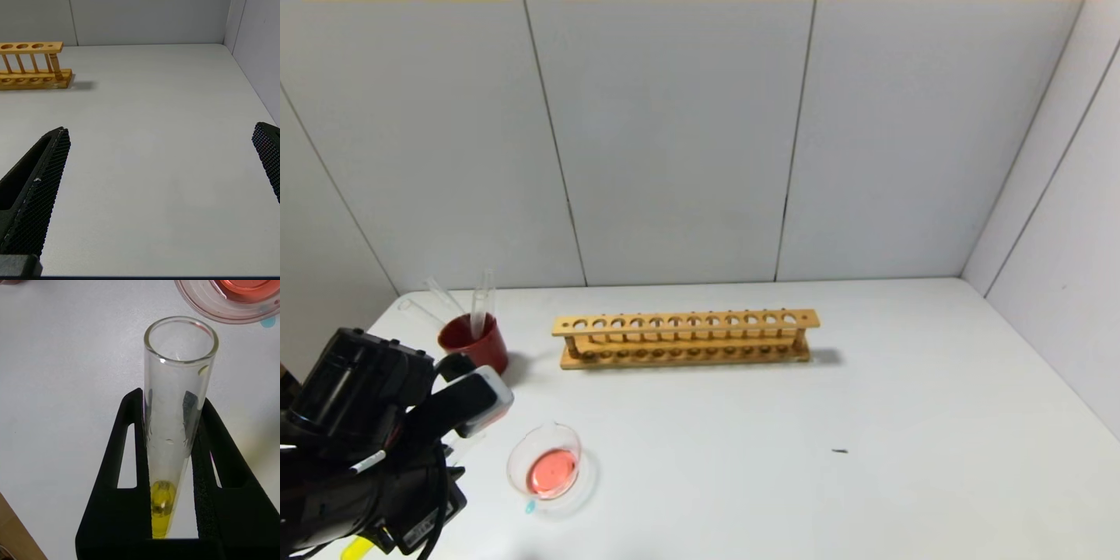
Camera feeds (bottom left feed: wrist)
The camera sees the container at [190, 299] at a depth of 18 cm.
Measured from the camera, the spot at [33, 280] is 28 cm away.
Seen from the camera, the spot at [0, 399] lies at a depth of 36 cm.
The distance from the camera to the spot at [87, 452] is 32 cm.
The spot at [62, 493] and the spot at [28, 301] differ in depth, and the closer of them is the spot at [28, 301].
